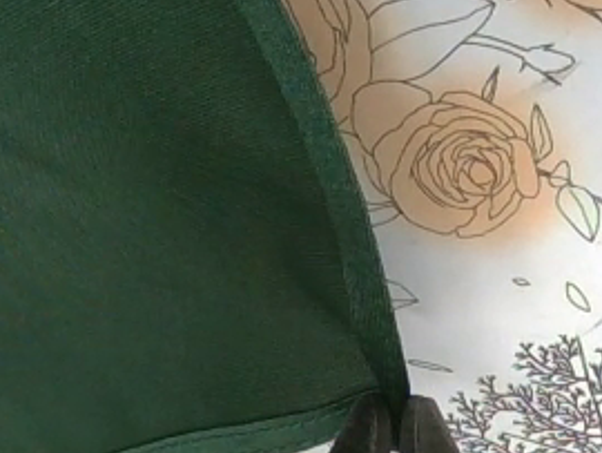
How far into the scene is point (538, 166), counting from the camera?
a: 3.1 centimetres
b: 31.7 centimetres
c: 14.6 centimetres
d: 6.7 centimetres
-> c
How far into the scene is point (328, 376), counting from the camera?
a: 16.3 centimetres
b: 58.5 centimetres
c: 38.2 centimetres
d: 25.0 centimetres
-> a
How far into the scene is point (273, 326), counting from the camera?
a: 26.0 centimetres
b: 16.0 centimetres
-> b
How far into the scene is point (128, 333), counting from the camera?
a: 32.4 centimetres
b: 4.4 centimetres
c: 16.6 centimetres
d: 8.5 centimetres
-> c
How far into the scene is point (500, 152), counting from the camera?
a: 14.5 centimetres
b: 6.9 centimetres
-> a
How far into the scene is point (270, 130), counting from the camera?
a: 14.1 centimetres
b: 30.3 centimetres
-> a
